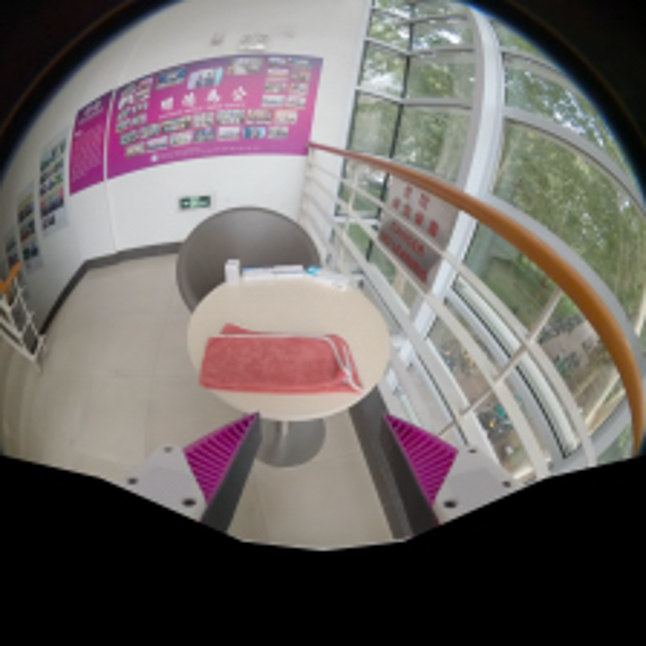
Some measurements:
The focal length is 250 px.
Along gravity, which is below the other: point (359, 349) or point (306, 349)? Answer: Point (359, 349).
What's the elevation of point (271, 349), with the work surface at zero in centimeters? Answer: 2.7cm.
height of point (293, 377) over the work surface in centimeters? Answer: 3.1cm.
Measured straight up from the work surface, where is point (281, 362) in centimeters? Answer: 2.8cm.
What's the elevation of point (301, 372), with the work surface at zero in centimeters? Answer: 3.1cm.
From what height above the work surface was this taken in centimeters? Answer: 50.9cm.
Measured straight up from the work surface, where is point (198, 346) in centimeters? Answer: 0.0cm.
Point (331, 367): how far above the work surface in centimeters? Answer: 3.5cm.
